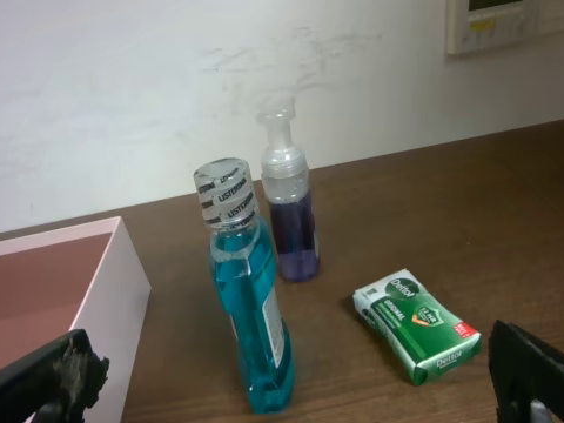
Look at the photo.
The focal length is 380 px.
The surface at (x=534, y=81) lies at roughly 591 millimeters from the camera.
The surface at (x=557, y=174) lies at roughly 497 millimeters from the camera.
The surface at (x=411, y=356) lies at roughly 262 millimeters from the camera.
